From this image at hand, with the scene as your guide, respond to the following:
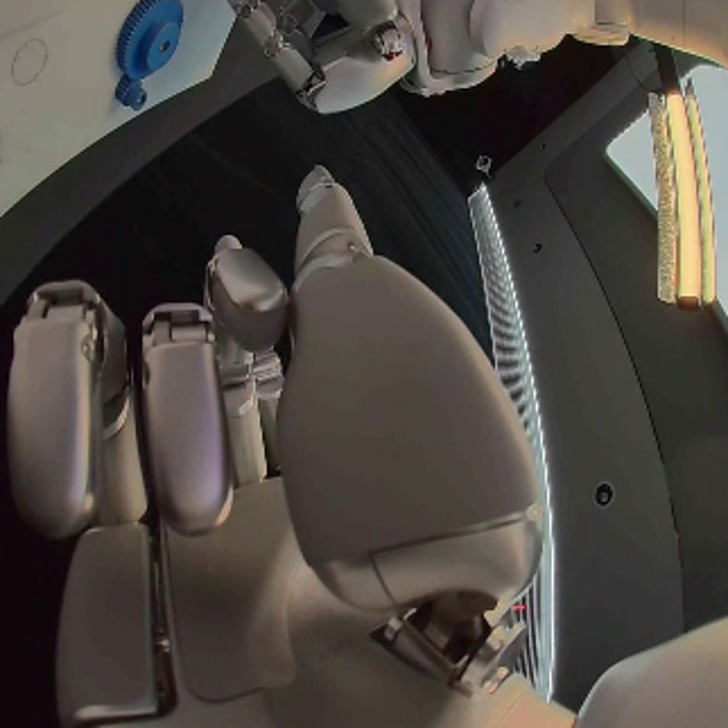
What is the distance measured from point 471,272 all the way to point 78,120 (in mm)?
2407

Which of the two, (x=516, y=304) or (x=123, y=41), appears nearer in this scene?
(x=123, y=41)

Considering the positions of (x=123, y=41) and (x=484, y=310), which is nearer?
(x=123, y=41)

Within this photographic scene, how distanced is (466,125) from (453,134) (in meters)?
0.14

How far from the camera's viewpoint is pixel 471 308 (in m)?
2.03

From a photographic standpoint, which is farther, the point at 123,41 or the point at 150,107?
the point at 150,107

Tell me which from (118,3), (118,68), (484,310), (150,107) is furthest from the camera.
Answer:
(484,310)

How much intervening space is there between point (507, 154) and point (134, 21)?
319.2 centimetres

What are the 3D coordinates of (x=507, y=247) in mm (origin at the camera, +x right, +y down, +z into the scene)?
(1243, -740, 2380)

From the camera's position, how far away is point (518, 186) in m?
2.45

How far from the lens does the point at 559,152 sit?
2.17 meters

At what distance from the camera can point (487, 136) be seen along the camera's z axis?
7.824 ft

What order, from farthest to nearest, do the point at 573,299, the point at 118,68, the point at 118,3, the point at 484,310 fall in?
1. the point at 484,310
2. the point at 573,299
3. the point at 118,68
4. the point at 118,3

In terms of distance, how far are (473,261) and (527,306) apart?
57.4 centimetres

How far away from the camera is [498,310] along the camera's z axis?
7.422 ft

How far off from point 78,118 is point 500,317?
245.6cm

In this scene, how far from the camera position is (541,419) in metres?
1.72

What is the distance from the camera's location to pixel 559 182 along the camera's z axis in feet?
6.92

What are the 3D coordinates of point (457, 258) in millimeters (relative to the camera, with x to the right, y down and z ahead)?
(676, -573, 2062)

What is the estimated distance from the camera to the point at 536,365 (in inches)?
73.81

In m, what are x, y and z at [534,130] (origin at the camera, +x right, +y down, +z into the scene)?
(1.681, -1.642, 2.279)

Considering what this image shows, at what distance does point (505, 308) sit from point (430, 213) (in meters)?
0.87

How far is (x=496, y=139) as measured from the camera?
239.1 cm
